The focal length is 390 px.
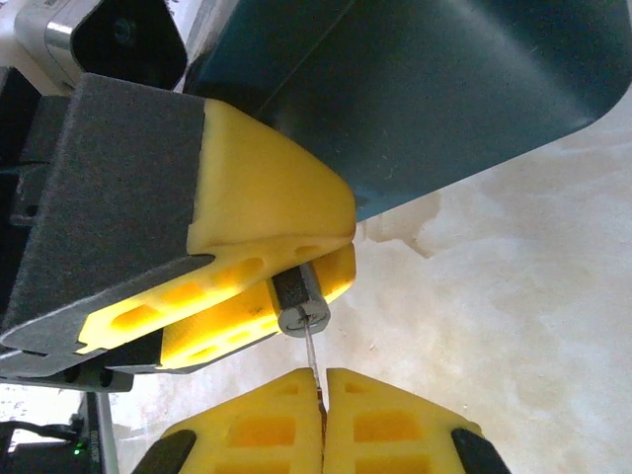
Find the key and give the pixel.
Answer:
(312, 358)

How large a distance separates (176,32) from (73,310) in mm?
125

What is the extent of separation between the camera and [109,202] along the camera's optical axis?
7.1cm

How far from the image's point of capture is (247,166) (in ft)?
0.250

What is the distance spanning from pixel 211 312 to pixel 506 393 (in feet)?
0.276

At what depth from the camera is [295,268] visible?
0.089 meters

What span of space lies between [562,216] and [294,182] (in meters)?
0.078

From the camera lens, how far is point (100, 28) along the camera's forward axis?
0.391 ft

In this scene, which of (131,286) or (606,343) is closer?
(131,286)

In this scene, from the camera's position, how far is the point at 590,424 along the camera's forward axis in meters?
0.090

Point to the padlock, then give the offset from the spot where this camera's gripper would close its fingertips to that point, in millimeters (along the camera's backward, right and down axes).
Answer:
(300, 296), offset (4, -4, -23)

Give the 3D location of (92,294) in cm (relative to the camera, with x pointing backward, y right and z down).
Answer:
(-6.5, -3.8, 0.9)

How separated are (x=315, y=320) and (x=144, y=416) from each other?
28.7 cm

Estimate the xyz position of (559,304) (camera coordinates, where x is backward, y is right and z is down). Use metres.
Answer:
(-0.102, 0.065, 0.017)

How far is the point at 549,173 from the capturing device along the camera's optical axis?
0.373ft

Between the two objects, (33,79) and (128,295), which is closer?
(128,295)

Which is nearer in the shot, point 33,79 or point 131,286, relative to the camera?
point 131,286

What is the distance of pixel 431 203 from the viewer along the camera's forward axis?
145 millimetres

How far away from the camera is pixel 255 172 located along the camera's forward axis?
0.252 ft
